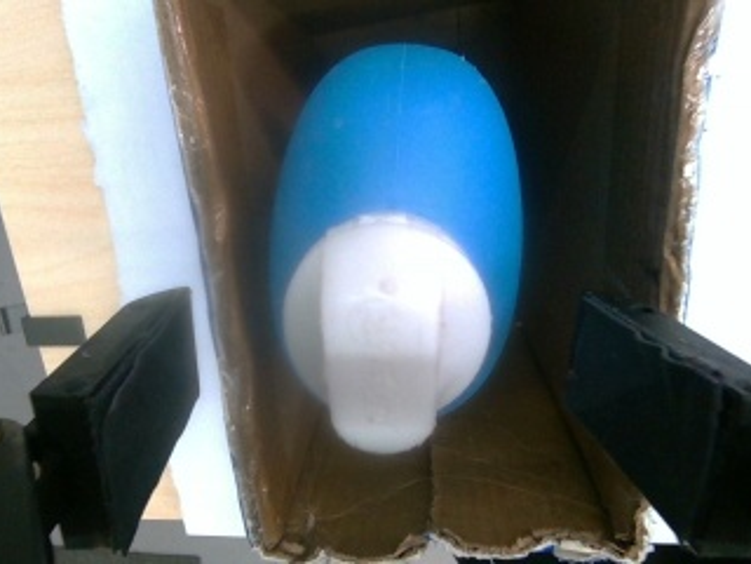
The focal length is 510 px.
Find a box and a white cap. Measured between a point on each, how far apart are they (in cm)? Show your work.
Box: at (512, 487), depth ≈ 13.9 cm
White cap: at (388, 318), depth ≈ 7.1 cm
Gap across the image ≈ 6.7 cm
Depth gap = 13.9 - 7.1 = 6.8 cm
Straight-line distance = √(gap across the image² + depth gap²) = √(6.7² + 6.8²) = 9.5 cm
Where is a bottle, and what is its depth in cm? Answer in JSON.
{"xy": [395, 259], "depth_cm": 7.3}
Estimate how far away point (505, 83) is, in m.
0.224
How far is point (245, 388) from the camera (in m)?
0.123
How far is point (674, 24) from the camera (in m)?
0.091
